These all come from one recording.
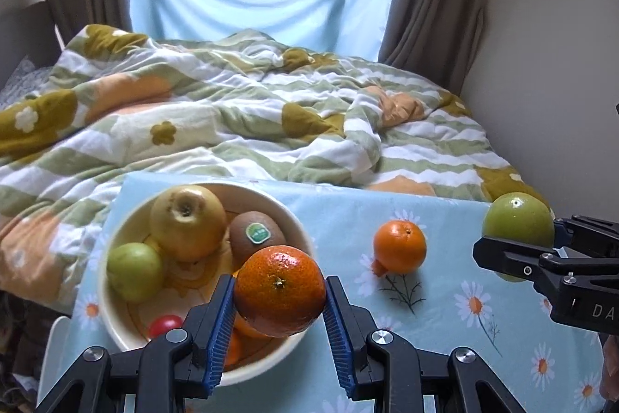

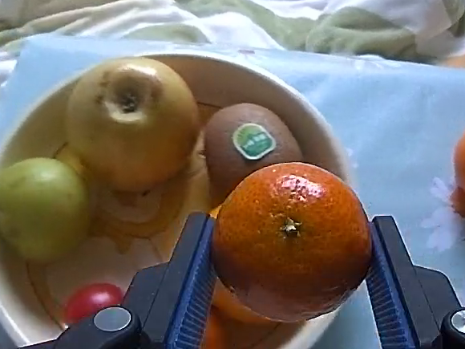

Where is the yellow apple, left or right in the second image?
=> left
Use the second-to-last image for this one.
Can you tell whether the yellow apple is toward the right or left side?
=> left
